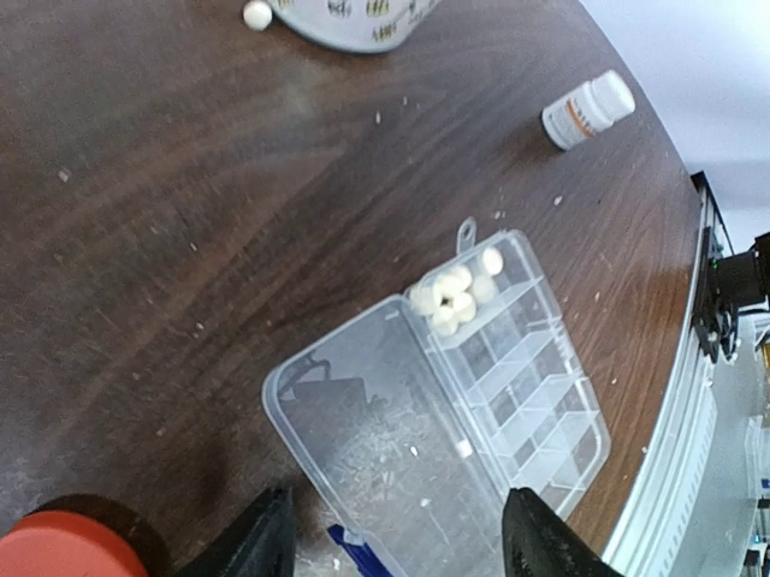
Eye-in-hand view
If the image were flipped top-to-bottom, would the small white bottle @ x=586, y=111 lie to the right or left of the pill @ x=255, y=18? Right.
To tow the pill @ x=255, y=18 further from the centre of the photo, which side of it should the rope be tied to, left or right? Left.
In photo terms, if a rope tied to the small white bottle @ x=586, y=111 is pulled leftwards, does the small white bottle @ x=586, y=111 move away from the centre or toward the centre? Toward the centre.
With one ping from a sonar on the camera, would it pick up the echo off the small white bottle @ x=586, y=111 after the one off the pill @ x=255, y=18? Yes.
